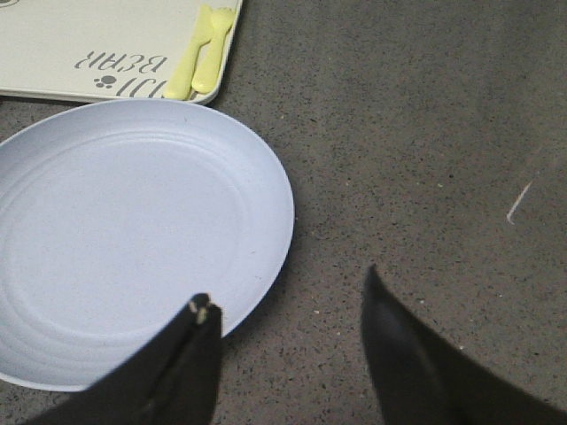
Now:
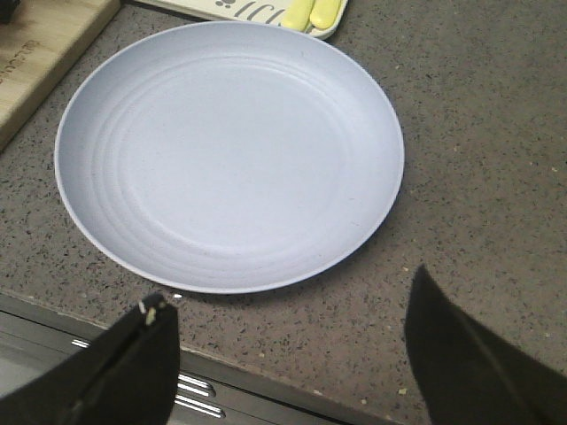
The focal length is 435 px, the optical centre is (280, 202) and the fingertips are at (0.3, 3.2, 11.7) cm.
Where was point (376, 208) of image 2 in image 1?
[274, 258]
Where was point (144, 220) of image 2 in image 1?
[34, 322]
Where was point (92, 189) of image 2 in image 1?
out of view
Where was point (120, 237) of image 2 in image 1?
[7, 348]
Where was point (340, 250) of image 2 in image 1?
[245, 308]
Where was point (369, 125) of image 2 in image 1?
[260, 177]
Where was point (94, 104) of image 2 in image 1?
out of view
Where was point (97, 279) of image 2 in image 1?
out of view
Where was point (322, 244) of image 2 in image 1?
[228, 306]
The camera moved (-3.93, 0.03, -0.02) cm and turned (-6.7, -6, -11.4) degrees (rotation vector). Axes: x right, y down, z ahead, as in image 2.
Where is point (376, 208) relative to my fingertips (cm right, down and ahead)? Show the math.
Match in image 1: (274, 258)
Lens distortion: small
With the camera's turn undone = (274, 258) rotated by (6.7, 6, 11.4) degrees = (313, 209)
Shift in x = 313 - 376 = -63 px
Pixels from centre = 313 - 280 = 33 px
Depth = (focal length · move right - pixels from centre · move ahead) / shift = (435 · (-3.93) - 33 · (-0.02)) / (-63) = (-1709.55 - (-0.66)) / (-63) = -1708.89 / (-63) = 27.1 cm
Right of the camera = (x - centre x) · depth / focal length = (376 - 280) · 27.1 / 435 = 6.0 cm
Down from the camera = (y - centre y) · depth / focal length = (208 - 202) · 27.1 / 435 = 0.4 cm
Offset = (right, down, depth) - fingertips = (6.0, 0.4, 27.1) - (0.3, 3.2, 11.7) = (5.7, -2.8, 15.4) cm
Between the fingers? no
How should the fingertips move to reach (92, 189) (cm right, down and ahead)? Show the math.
Match in image 1: out of view, so can't triangulate
Estimated depth ≈ 28.5 cm
Right of the camera = (x - centre x) · depth / focal length = (92 - 280) · 28.5 / 435 = -12.3 cm
Down from the camera = (y - centre y) · depth / focal length = (189 - 202) · 28.5 / 435 = -0.9 cm
Offset = (right, down, depth) - fingertips = (-12.3, -0.9, 28.5) - (0.3, 3.2, 11.7) = (-12.6, -4.1, 16.8) cm
Between the fingers? no
